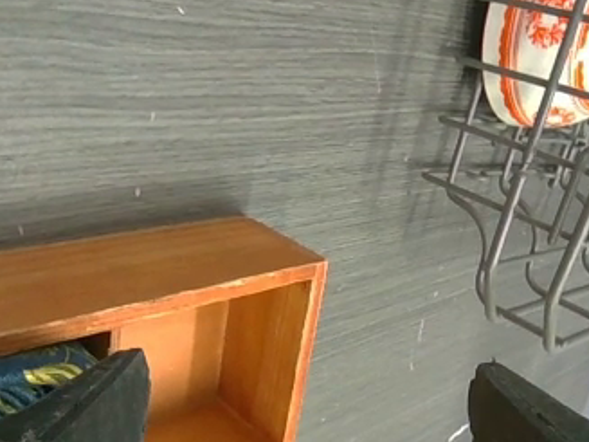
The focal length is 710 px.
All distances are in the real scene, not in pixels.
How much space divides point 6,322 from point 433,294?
290 mm

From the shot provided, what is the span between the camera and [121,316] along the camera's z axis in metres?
0.20

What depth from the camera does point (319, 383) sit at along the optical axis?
1.240 feet

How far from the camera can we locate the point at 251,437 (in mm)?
295

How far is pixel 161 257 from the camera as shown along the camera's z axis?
24.1 centimetres

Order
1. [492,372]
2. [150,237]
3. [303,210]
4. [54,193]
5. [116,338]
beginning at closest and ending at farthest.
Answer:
1. [492,372]
2. [116,338]
3. [54,193]
4. [150,237]
5. [303,210]

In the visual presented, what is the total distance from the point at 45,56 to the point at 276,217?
12.3 cm

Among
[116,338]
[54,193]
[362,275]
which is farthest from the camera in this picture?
[362,275]

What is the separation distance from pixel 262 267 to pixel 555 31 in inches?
7.16

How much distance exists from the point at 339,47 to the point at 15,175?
5.57 inches

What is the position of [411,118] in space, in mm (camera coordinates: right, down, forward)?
(57, -49, 348)

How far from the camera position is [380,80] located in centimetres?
32.2

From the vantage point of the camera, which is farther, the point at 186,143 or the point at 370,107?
the point at 370,107

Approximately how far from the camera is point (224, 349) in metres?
0.31

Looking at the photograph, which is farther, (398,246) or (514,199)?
(398,246)

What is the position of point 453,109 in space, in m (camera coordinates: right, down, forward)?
(0.083, -0.057, 0.370)

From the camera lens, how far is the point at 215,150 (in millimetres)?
272

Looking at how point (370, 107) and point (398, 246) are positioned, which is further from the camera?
point (398, 246)

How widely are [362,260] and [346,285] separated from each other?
0.051 feet

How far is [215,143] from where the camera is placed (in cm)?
27.0

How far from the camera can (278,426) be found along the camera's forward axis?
0.29 metres

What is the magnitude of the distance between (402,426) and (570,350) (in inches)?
10.25

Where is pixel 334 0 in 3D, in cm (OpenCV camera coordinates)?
(1.6, -8.6, 28.5)
